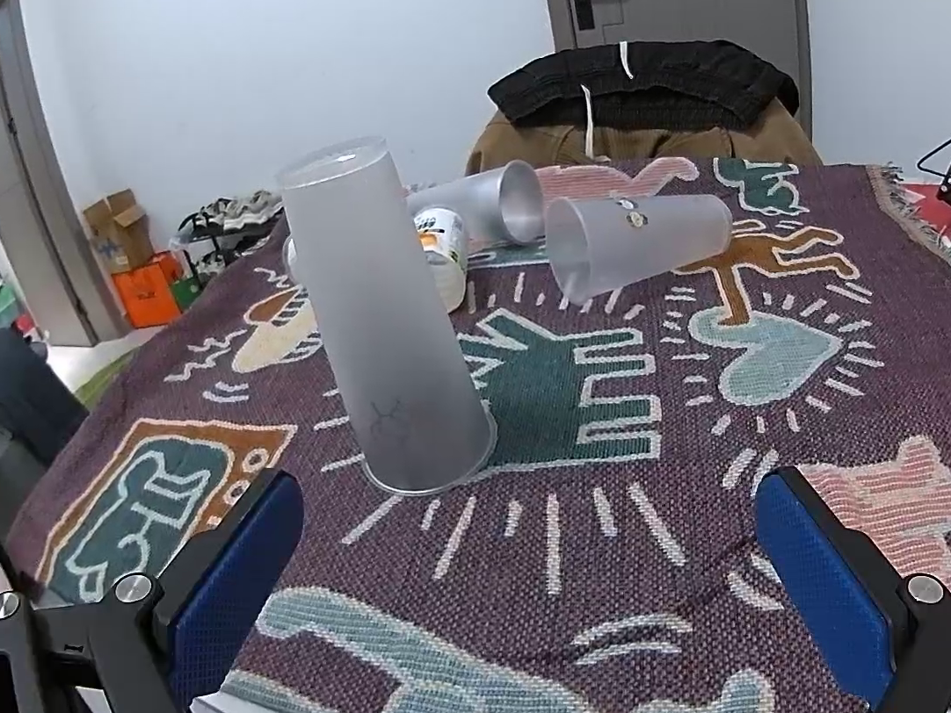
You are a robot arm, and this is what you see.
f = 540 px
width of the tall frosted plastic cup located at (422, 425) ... 63 mm
